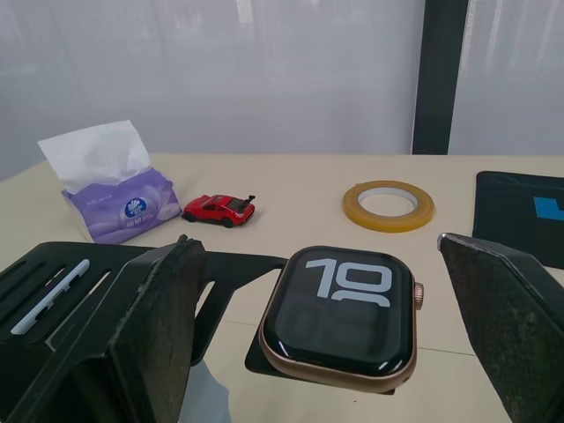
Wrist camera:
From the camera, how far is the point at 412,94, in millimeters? 709
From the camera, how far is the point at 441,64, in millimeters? 642
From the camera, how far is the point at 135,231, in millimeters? 452
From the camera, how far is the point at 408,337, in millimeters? 76
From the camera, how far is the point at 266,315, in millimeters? 91
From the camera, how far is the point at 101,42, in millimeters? 809
